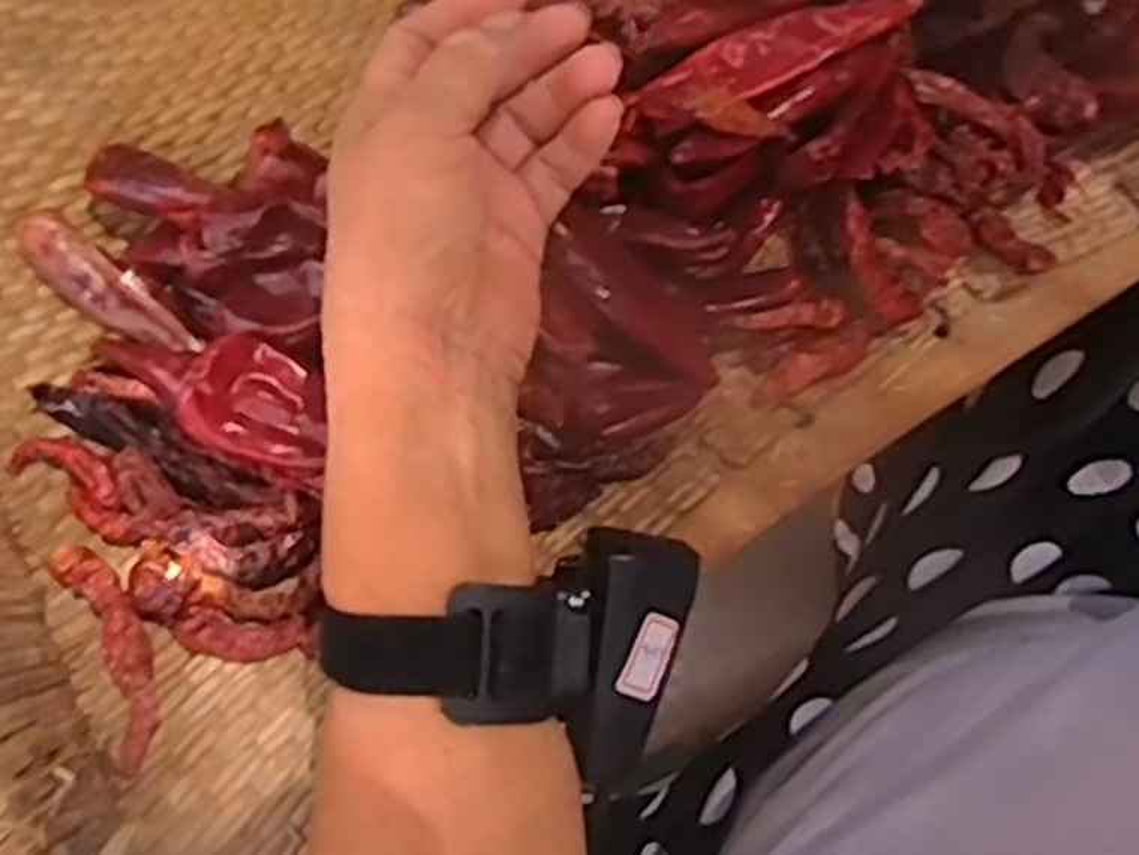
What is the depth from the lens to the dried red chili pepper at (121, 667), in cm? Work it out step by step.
Opposite edges: (62, 546), (139, 769)
Real size across the line of sight: about 7.3 cm
Size in pixels = sqrt((139 - 62)^2 + (769 - 546)^2) = 236 px
Focal length: about 1100 px
Distance from the camera = focal length * real size / size in pixels = 1100 * 7.3 / 236 = 34.0 cm
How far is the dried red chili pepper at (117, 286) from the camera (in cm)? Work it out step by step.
Opposite edges: (24, 220), (195, 350)
Real size across the line of sight: about 8.0 cm
Size in pixels = sqrt((195 - 24)^2 + (350 - 220)^2) = 215 px
Distance from the camera = focal length * real size / size in pixels = 1100 * 8.0 / 215 = 40.9 cm
